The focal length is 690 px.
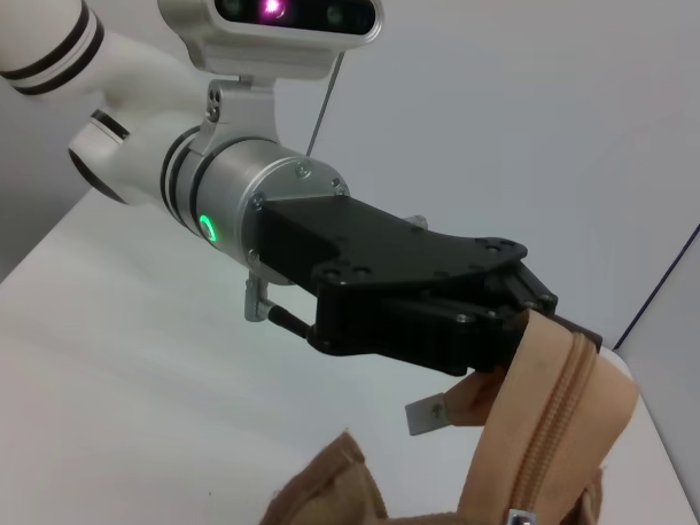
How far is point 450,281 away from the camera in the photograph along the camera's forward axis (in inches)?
8.46

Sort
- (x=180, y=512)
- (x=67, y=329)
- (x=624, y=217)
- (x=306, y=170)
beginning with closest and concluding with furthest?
(x=306, y=170), (x=180, y=512), (x=67, y=329), (x=624, y=217)

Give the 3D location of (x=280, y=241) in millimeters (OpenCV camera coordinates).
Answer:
(-26, -8, 263)

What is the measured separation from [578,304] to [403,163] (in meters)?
0.250

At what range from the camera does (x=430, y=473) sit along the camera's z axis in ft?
1.689

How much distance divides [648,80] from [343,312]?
0.527m

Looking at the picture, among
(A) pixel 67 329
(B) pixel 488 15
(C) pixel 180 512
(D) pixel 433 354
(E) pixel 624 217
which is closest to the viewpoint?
(D) pixel 433 354

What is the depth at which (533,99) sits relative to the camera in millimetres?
642

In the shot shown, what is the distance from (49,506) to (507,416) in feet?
1.055

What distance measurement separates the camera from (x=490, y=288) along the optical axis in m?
0.223

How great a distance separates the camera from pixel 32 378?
1.522ft

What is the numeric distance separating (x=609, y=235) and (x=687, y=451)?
0.216 meters

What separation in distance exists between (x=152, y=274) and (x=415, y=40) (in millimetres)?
311

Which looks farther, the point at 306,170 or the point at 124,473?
the point at 124,473

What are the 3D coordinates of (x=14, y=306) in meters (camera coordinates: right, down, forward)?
(-0.243, 0.032, 0.513)

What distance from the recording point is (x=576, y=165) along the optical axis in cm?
67.0

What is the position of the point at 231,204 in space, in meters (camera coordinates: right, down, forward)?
(-0.048, -0.024, 0.283)

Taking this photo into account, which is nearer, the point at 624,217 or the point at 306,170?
the point at 306,170

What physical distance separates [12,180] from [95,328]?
305 millimetres

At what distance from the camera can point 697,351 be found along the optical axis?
2.147ft

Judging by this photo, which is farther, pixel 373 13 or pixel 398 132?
pixel 398 132

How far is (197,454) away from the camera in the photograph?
0.458 metres

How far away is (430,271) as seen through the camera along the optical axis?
0.714 ft
